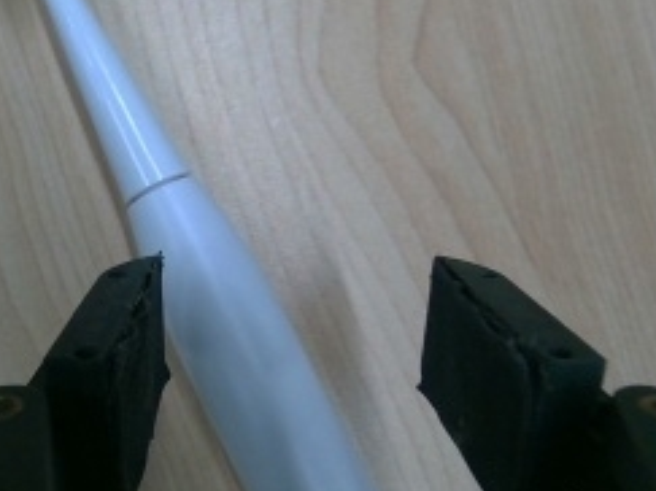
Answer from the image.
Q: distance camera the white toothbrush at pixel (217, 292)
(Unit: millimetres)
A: ~108 millimetres.
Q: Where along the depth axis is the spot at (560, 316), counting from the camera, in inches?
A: ~6 inches.
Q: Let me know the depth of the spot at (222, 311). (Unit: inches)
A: ~4 inches.
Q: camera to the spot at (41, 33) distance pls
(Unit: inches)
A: ~5 inches.
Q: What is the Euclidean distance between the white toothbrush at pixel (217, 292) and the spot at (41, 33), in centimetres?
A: ~8 centimetres.
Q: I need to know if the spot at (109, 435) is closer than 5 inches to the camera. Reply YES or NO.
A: YES.
